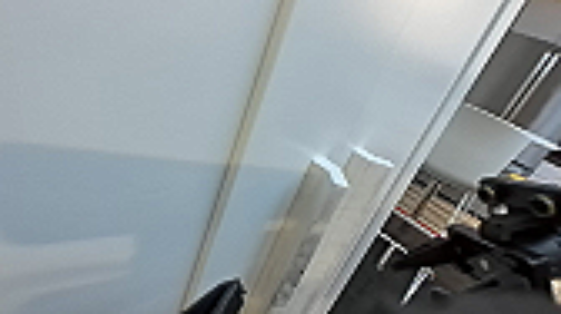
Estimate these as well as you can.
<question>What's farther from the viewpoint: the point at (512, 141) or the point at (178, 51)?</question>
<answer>The point at (512, 141)</answer>
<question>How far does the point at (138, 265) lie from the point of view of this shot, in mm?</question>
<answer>132 mm</answer>
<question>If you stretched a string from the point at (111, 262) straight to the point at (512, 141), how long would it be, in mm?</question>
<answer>1522 mm</answer>
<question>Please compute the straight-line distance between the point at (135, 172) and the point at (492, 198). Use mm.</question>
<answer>377 mm</answer>
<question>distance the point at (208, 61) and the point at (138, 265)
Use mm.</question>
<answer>93 mm</answer>
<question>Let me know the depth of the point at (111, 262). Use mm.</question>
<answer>119 mm</answer>
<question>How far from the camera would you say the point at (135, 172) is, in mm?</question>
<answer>104 mm</answer>
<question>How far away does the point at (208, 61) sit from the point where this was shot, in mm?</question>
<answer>104 mm</answer>
